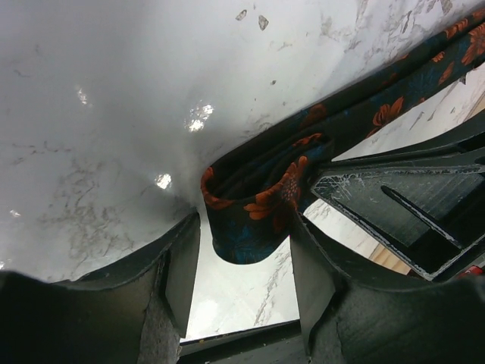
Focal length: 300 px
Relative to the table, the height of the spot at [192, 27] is 0.00 m.
